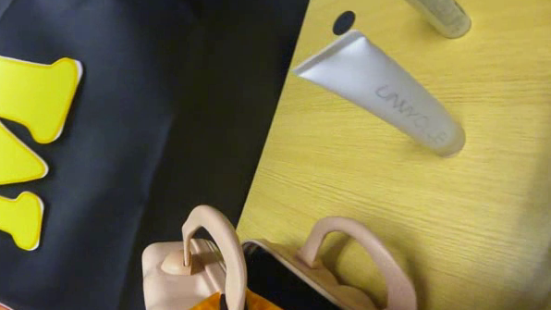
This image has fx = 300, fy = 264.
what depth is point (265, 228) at 443 mm.
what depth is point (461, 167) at 231 mm.
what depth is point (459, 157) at 235 mm.
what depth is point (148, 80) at 398 mm.
